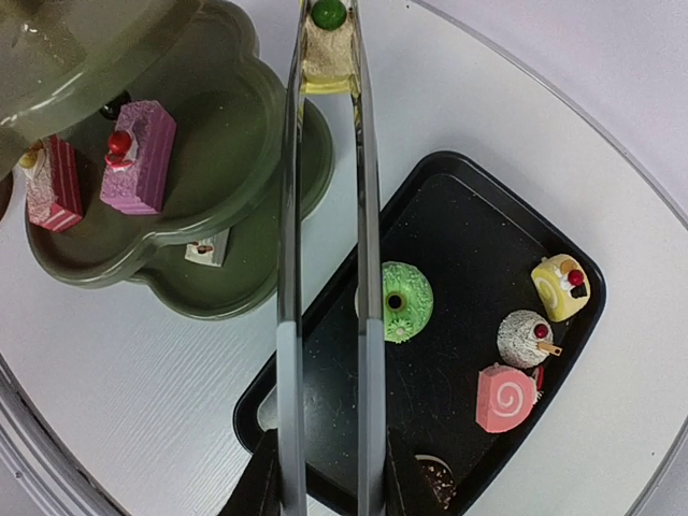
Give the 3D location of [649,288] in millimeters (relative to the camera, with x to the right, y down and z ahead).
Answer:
(372, 36, 329)

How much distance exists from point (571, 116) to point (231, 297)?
0.43 m

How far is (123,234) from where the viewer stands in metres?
0.21

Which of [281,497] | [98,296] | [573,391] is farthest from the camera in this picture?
[98,296]

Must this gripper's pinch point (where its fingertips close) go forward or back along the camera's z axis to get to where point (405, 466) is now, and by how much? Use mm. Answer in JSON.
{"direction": "back", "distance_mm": 23}

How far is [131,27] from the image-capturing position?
0.306 feet

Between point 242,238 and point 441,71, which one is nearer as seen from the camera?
point 242,238

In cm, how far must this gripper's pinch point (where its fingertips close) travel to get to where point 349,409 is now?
24.9

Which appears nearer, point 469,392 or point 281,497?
point 281,497

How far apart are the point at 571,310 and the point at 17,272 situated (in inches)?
25.15

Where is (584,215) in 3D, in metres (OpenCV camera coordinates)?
(0.274, -0.048, 0.344)

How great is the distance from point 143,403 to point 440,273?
331 millimetres

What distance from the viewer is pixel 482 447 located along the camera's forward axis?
0.31 meters

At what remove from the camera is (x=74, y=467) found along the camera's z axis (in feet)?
1.06

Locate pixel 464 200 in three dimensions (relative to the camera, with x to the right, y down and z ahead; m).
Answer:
(0.128, -0.058, 0.350)

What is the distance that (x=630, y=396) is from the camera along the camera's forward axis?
0.31 metres

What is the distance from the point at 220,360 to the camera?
0.34 meters

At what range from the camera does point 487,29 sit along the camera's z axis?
377 millimetres

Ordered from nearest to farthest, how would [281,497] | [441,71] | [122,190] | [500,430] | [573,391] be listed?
1. [281,497]
2. [122,190]
3. [500,430]
4. [573,391]
5. [441,71]

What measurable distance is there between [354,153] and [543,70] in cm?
27.4

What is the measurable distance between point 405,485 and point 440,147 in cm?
34.8

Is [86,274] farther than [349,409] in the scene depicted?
No

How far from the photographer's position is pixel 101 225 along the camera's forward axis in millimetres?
216

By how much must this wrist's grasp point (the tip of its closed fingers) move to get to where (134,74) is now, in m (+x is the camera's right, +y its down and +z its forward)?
(-0.068, -0.115, 0.009)

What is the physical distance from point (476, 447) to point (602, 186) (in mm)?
321

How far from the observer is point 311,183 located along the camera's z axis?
34.4 cm

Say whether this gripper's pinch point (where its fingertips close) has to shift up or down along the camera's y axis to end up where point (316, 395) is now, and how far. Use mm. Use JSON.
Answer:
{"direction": "down", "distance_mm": 75}
